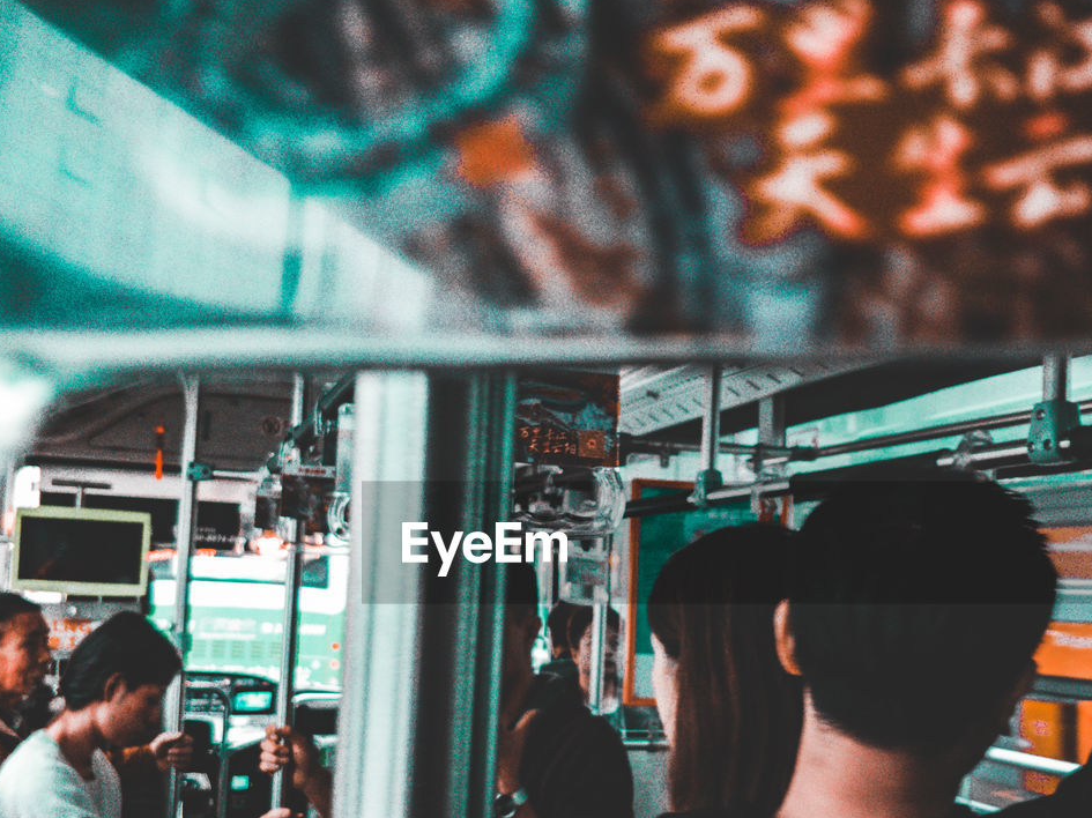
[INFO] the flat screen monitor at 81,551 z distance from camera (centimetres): 393.4
